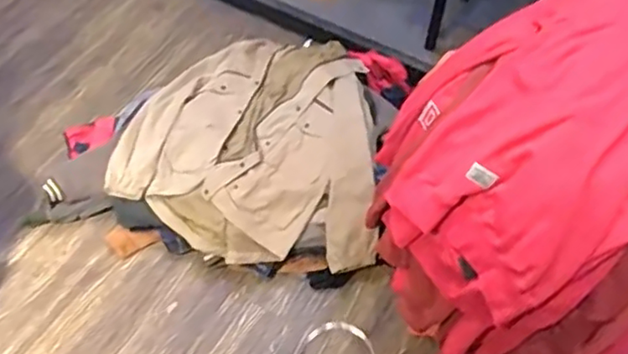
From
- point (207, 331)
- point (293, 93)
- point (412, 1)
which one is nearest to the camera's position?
point (207, 331)

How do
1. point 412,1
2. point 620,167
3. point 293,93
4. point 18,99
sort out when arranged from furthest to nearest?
point 412,1 → point 18,99 → point 293,93 → point 620,167

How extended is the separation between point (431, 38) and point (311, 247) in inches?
31.17

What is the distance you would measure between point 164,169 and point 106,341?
0.472m

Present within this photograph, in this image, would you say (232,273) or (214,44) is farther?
(214,44)

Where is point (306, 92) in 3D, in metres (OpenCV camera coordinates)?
(-0.022, -0.224, 1.697)

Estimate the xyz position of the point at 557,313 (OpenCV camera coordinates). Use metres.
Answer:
(0.395, 0.223, 1.028)

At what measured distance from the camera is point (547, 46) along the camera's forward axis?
1038 mm

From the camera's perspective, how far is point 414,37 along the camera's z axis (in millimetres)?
2168

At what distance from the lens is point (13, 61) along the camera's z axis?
6.960 ft

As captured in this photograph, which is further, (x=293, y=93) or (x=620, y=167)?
(x=293, y=93)

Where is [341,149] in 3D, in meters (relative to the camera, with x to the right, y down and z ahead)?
(0.070, -0.069, 1.634)

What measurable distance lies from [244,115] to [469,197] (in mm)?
836

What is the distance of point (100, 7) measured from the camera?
214.2 cm

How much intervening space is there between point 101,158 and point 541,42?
3.899ft

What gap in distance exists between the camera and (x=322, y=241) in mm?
1598

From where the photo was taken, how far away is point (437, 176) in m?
1.063

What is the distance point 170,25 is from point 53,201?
747 mm

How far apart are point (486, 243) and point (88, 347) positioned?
3.424 feet

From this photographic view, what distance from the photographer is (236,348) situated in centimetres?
152.7

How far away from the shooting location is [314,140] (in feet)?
5.412

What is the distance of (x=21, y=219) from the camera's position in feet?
5.723

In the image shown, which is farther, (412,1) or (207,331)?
(412,1)
